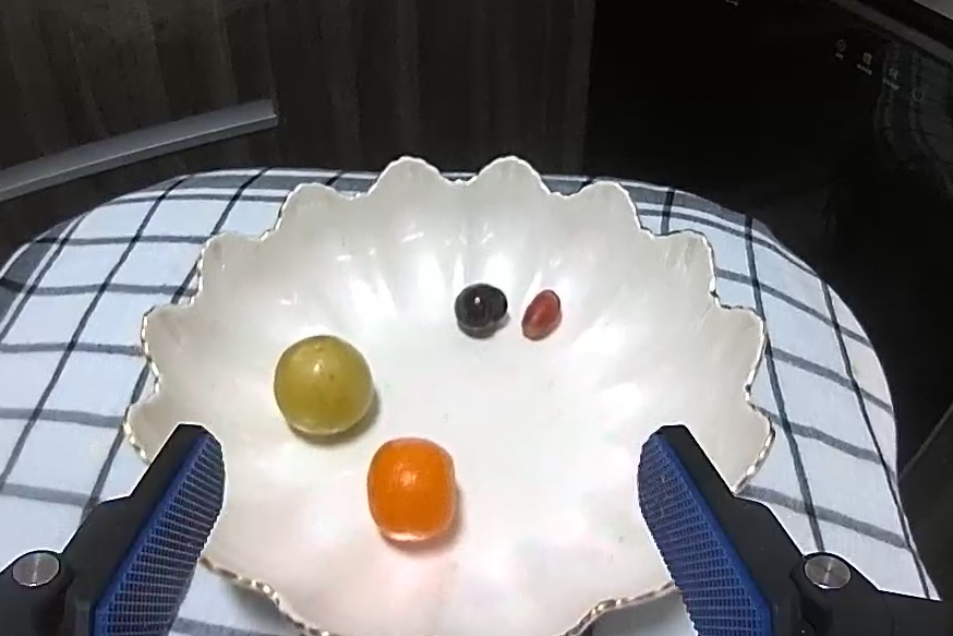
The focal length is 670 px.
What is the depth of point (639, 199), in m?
0.477
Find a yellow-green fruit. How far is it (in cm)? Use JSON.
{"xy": [324, 386], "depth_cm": 30.3}
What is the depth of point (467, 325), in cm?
37.1
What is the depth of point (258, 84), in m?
0.734
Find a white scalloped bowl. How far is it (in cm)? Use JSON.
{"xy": [640, 250], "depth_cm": 35.4}
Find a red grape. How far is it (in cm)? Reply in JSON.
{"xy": [542, 312], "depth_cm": 36.8}
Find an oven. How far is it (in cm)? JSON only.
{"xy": [858, 86], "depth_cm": 46.2}
